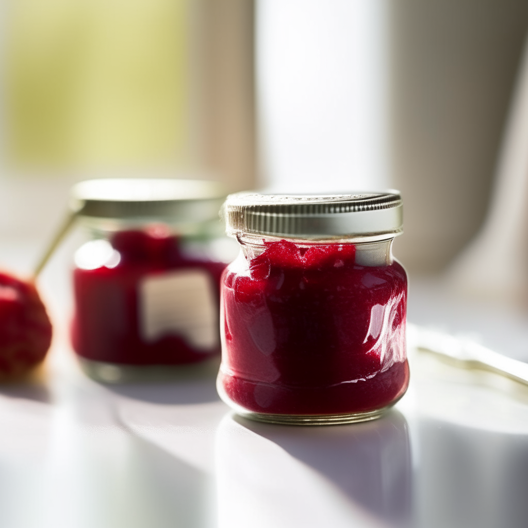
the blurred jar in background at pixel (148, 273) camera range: 17.7 inches
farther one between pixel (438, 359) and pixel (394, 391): pixel (438, 359)
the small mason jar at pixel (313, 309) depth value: 14.6 inches
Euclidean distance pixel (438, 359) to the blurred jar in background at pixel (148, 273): 4.8 inches
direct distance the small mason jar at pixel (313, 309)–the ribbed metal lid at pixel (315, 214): 1.2 inches
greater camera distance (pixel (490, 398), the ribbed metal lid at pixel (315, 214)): pixel (490, 398)
